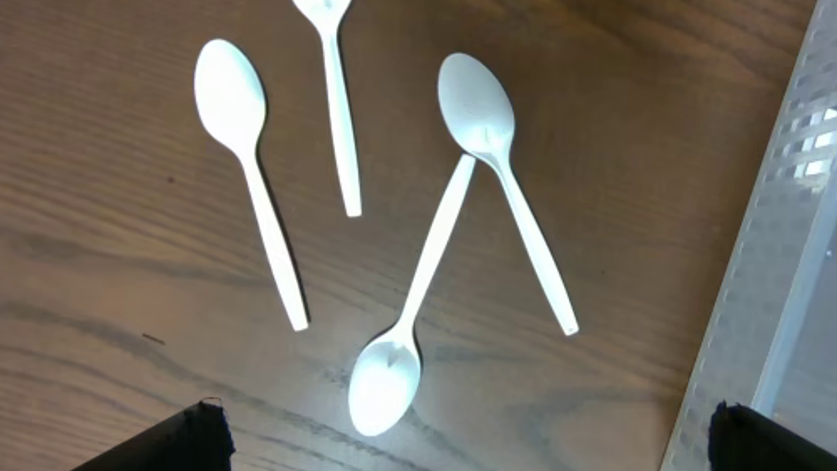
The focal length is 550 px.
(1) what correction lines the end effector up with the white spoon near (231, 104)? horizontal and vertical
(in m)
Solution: I'd say 0.128 m left and 0.009 m up.
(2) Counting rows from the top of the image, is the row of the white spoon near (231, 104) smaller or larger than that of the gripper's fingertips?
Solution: The row number is smaller for the white spoon near (231, 104).
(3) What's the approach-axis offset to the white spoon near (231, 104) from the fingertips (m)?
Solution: About 0.230 m, forward only.
